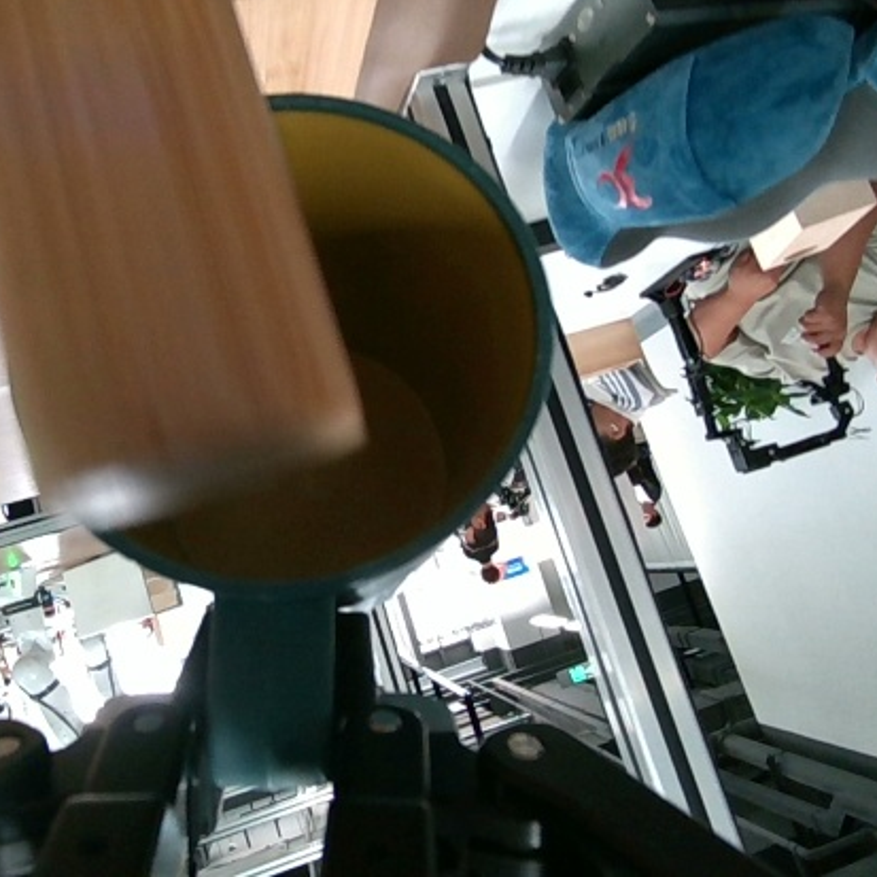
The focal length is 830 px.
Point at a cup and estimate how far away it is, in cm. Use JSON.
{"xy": [425, 251], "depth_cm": 15.4}
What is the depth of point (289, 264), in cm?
13.5
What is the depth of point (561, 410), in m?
0.520
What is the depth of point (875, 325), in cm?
161.7
